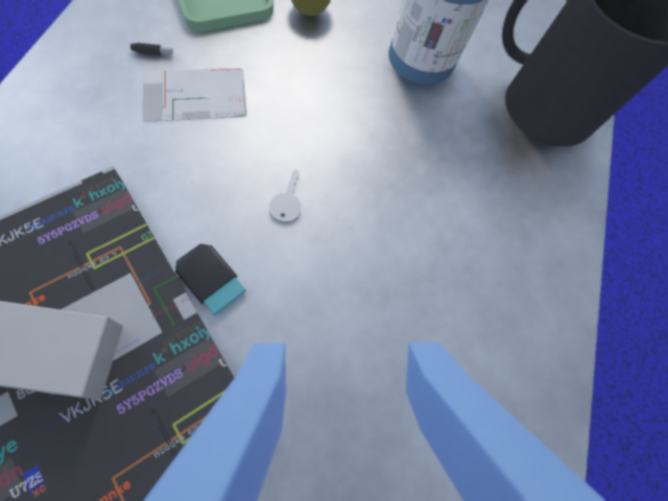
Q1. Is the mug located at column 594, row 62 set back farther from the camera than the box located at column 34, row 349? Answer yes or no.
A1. yes

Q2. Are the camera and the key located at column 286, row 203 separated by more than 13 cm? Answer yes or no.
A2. yes

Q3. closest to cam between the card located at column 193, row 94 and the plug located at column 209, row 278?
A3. the plug

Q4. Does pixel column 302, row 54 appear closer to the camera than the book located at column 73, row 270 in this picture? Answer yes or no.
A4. no

